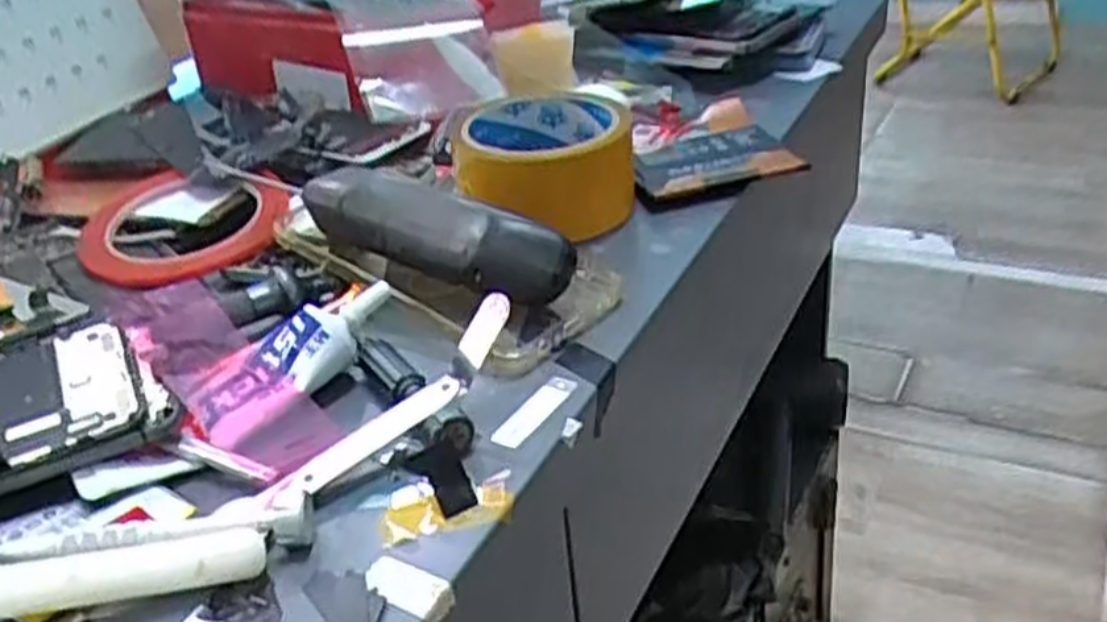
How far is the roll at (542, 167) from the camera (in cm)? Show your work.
Edge pixels: (452, 166), (634, 167)
Physical size ≈ 9.8 cm
Apparent size = √((634 − 452)² + (167 − 166)²) = 182 px
Focal length ≈ 960 px
Distance from the camera = focal length × physical size ÷ apparent size = 960 × 9.8 ÷ 182 = 51.7 cm
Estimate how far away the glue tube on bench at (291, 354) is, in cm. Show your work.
Edge pixels: (197, 420), (391, 288)
Physical size ≈ 9.6 cm
Apparent size = √((391 − 197)² + (420 − 288)²) = 235 px
Distance from the camera = focal length × physical size ÷ apparent size = 960 × 9.6 ÷ 235 = 39.2 cm
